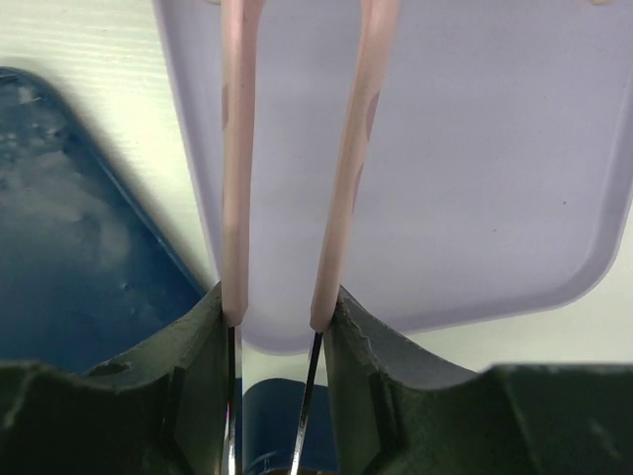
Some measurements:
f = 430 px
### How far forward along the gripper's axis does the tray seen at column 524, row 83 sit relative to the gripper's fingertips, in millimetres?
102 mm.

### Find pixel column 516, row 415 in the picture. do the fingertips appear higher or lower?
The fingertips are higher in the picture.

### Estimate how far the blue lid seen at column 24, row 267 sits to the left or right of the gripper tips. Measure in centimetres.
12.9 cm left, approximately.

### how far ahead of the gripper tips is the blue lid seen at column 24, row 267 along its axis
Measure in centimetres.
Roughly 4.2 cm.

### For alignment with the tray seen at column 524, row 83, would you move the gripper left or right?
Right, no doubt.

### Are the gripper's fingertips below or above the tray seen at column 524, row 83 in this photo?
The gripper's fingertips appear below the tray seen at column 524, row 83 in the photo.

